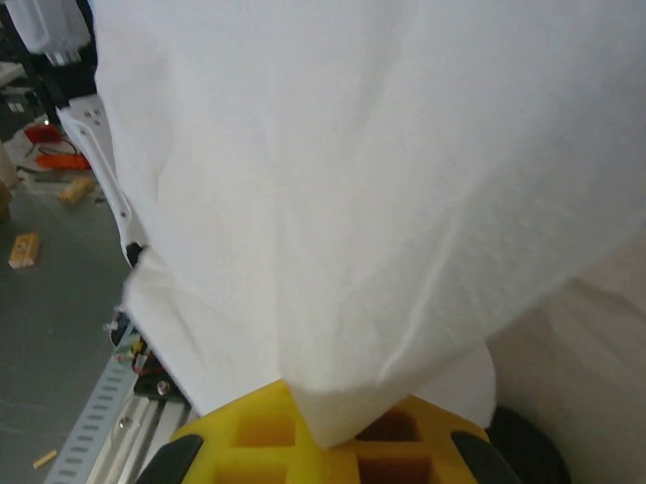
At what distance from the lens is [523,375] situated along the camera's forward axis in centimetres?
28.4

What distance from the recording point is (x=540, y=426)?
0.29 metres

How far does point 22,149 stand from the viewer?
2.749 feet

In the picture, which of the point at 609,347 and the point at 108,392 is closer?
the point at 609,347

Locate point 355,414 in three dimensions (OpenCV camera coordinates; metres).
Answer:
(0.006, 0.030, 0.068)

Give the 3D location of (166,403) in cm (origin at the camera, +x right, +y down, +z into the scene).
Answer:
(-16.9, 17.9, 43.9)

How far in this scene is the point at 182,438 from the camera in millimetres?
63

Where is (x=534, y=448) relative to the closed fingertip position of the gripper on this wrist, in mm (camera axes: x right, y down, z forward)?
(145, 104, 173)

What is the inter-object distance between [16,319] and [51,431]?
7.29 inches

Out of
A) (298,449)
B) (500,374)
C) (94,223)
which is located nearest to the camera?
(298,449)

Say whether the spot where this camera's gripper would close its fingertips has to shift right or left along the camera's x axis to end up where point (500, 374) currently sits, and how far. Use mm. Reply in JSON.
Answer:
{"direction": "right", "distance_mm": 139}

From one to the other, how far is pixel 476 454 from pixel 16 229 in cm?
79.4

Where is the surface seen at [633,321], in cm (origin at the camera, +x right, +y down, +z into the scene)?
(16.7, 4.1, 20.8)

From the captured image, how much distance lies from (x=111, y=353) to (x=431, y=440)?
1.690 feet

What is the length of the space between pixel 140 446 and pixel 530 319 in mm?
389

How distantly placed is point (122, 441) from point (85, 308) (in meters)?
0.21

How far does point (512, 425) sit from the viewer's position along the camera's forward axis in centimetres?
28.1

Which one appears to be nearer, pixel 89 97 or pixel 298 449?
pixel 298 449

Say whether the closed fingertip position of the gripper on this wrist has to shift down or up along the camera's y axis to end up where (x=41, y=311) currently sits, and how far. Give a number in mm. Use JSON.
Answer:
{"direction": "down", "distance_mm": 56}

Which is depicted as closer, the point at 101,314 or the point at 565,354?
the point at 565,354

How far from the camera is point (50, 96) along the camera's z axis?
0.43 m

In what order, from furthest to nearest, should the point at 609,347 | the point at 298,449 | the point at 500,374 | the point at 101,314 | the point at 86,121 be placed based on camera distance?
the point at 101,314
the point at 86,121
the point at 500,374
the point at 609,347
the point at 298,449

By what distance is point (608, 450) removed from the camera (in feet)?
0.81

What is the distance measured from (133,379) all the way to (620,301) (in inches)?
18.48

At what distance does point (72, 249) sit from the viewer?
61.5 cm

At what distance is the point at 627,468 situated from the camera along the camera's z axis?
23.7cm

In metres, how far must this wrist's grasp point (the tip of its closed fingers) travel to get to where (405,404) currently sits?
0.03
